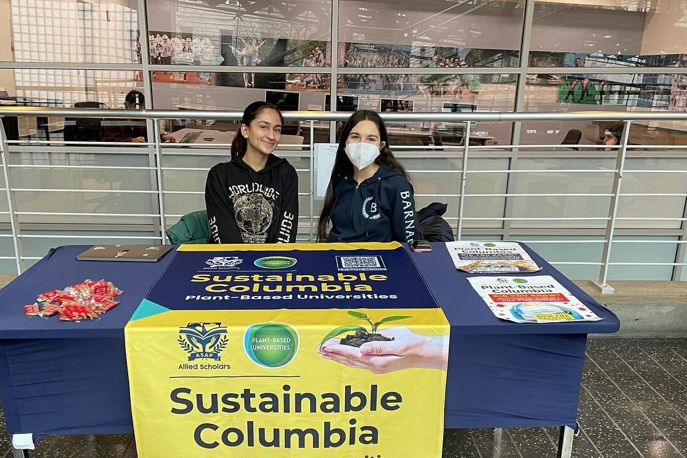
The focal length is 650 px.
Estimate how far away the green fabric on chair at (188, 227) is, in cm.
305.5
